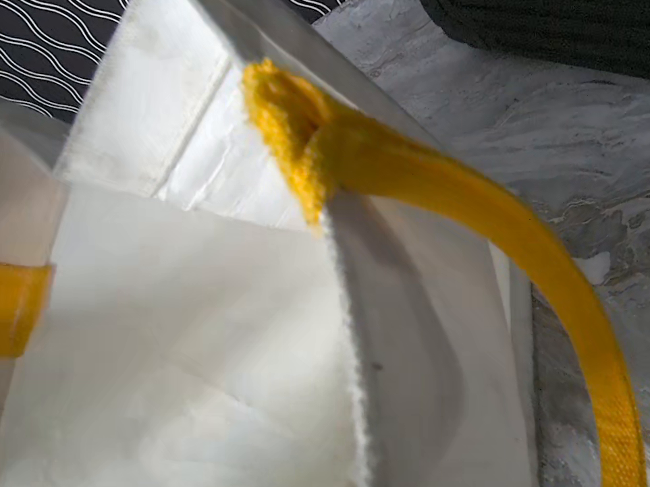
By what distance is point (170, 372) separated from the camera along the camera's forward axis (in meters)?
0.255

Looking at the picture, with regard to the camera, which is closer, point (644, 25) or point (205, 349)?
point (644, 25)

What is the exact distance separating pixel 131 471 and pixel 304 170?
0.224 m

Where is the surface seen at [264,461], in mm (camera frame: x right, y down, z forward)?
(-33, 118, 265)

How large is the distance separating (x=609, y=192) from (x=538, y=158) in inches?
2.07

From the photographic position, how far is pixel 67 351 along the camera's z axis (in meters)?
0.238

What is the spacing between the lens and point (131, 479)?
0.252 m

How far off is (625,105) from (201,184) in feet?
0.805

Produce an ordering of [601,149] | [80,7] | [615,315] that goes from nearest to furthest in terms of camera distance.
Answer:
1. [615,315]
2. [601,149]
3. [80,7]

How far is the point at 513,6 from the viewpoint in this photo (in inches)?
9.88

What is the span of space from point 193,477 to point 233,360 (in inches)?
2.54

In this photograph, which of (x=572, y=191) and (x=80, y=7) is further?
(x=80, y=7)

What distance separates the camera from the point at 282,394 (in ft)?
0.872

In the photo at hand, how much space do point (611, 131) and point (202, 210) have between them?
0.238 meters

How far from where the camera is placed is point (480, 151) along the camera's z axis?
0.321 m

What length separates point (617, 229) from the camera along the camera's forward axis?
0.240 metres

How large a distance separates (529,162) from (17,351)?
0.299 metres

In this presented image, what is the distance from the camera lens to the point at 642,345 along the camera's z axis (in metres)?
0.215

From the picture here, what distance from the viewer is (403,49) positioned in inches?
15.96

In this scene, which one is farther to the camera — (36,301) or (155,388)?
(155,388)

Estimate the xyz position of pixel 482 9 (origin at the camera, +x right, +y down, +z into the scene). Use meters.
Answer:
(0.097, -0.132, 0.271)

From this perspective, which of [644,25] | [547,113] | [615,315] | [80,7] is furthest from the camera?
[80,7]

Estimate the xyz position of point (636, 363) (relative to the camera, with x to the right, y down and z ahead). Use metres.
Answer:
(0.167, 0.060, 0.215)
